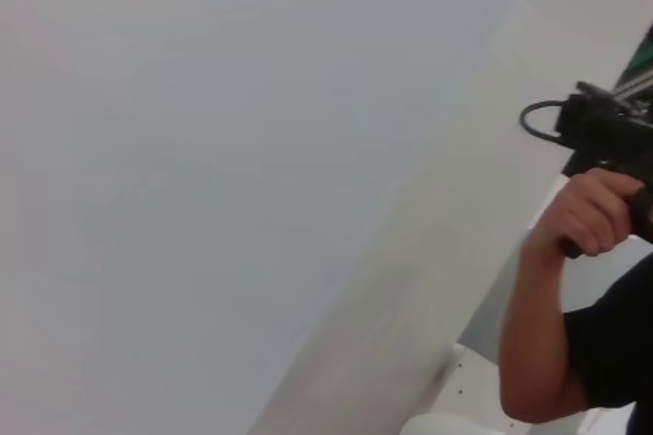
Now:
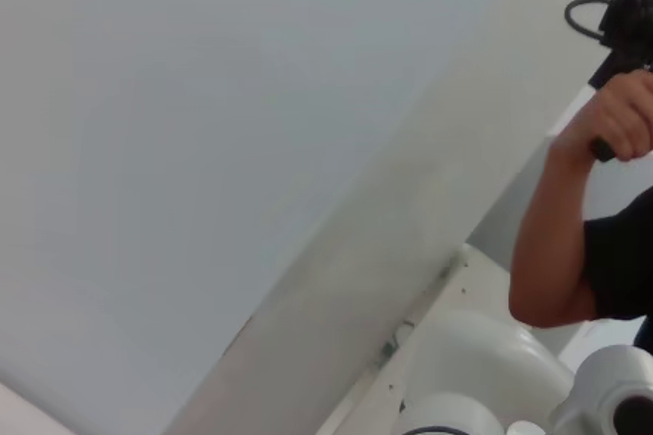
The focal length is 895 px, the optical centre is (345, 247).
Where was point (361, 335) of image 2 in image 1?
out of view
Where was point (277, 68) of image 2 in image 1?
[249, 200]
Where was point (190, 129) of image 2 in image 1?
[170, 265]
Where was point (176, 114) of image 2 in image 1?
[155, 252]
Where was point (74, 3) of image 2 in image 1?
[53, 159]
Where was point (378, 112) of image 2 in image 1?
[348, 233]
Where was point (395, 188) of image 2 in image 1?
[382, 295]
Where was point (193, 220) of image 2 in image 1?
[179, 352]
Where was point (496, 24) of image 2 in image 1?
[462, 131]
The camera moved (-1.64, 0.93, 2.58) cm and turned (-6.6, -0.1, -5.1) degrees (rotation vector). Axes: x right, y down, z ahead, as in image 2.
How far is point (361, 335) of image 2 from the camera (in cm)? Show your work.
In image 1: out of view, so can't triangulate
Depth ≈ 143.5 cm
